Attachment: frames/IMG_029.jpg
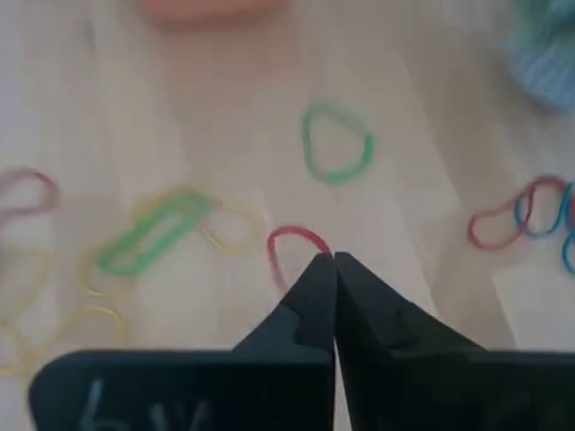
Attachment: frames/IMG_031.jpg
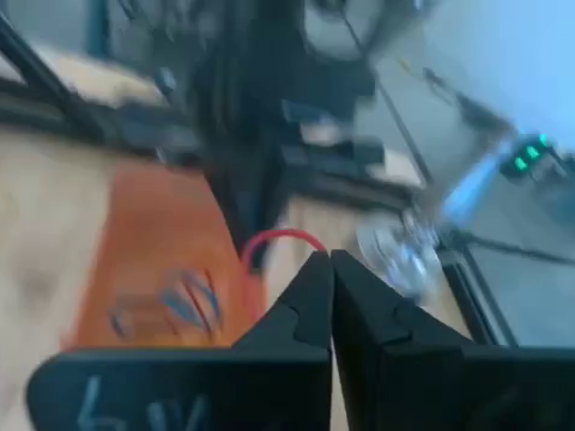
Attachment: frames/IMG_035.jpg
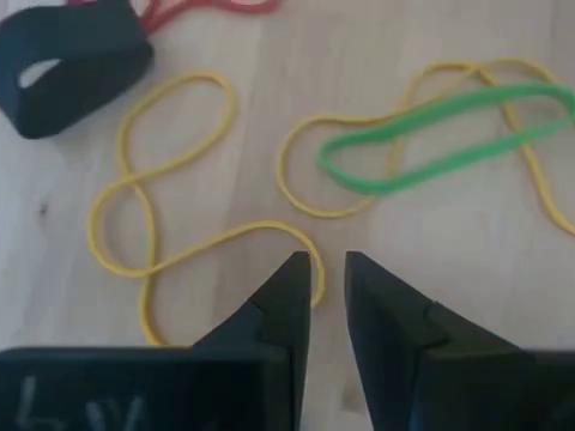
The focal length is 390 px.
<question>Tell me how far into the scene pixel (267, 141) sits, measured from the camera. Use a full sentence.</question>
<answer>Pixel (267, 141) lies at roughly 0.130 m from the camera.</answer>
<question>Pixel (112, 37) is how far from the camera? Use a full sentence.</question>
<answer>Measured from the camera, pixel (112, 37) is 0.116 m away.</answer>
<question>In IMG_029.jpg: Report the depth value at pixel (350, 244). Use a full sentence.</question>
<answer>The distance between the lens and pixel (350, 244) is 0.266 m.</answer>
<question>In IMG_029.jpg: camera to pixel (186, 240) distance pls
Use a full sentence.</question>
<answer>The distance from the camera to pixel (186, 240) is 0.251 m.</answer>
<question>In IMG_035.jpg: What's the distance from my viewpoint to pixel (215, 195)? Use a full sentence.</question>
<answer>The range from the camera to pixel (215, 195) is 0.129 m.</answer>
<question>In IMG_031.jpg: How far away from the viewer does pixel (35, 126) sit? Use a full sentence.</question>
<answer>Pixel (35, 126) appears at a camera distance of 0.446 m.</answer>
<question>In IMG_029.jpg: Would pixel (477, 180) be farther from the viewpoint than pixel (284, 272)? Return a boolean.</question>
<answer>true</answer>
